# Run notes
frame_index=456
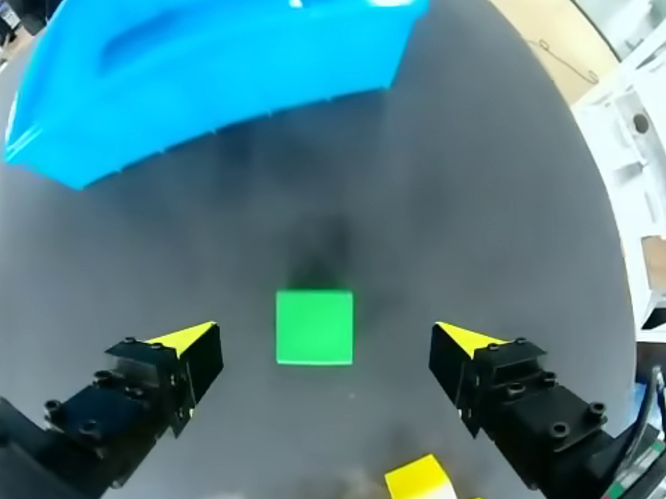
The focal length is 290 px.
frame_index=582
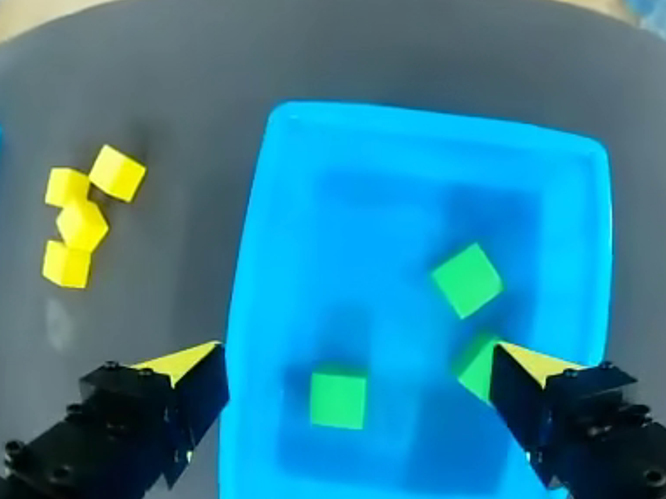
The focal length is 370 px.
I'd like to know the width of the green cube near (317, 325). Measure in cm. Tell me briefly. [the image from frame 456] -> 3.0 centimetres
